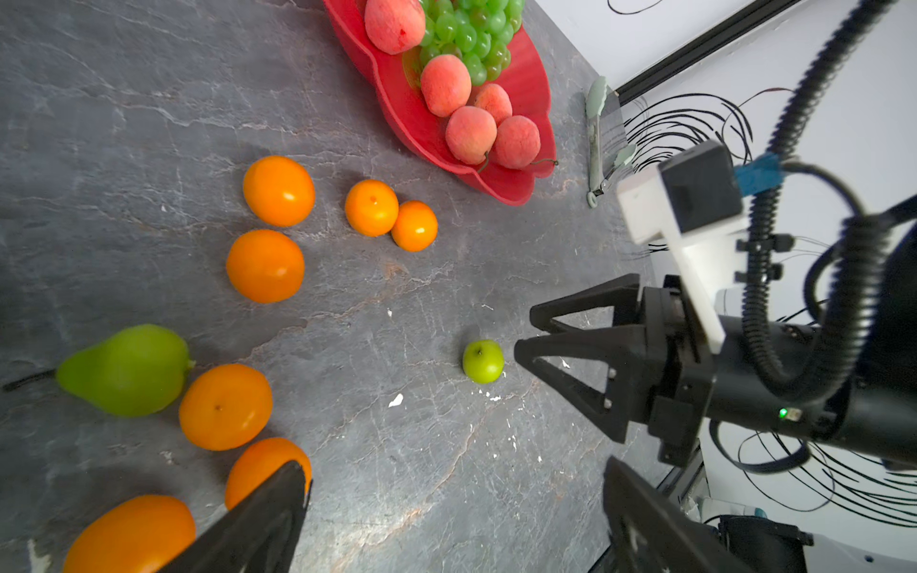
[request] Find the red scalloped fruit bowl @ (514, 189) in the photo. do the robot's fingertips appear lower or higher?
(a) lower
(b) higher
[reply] a
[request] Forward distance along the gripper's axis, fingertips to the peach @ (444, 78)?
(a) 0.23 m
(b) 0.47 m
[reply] a
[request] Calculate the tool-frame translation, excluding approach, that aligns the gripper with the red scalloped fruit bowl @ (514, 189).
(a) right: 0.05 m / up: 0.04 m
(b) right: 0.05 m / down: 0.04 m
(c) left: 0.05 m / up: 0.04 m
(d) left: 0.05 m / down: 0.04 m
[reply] a
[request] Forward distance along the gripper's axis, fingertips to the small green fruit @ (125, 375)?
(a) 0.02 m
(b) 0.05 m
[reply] a
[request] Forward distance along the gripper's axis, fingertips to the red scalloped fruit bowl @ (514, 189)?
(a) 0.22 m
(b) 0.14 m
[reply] a
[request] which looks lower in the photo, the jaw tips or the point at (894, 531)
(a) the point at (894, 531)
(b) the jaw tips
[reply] a
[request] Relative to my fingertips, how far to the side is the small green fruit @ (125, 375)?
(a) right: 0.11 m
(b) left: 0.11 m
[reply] b
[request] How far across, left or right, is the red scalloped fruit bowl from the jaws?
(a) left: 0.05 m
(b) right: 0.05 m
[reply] b
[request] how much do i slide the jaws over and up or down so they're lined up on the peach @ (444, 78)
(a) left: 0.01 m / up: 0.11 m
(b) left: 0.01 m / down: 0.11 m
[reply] a
